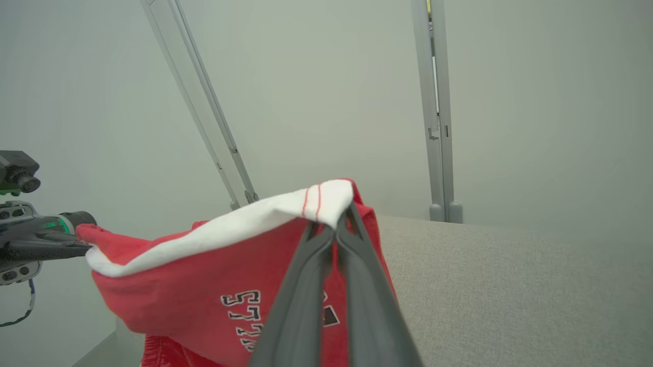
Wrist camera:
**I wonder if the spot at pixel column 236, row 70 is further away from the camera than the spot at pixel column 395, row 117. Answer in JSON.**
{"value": true}

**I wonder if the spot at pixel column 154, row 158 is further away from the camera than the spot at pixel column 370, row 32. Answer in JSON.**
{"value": true}

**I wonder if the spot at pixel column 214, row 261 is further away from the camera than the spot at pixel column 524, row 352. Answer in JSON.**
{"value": false}

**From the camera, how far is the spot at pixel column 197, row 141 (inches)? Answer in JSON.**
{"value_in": 44.1}

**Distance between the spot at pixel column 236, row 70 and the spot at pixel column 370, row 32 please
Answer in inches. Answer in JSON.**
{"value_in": 22.3}

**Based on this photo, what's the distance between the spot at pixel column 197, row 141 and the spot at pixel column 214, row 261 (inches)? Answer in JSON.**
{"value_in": 44.4}

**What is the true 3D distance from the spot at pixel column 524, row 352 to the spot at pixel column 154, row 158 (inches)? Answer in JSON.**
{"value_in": 46.0}

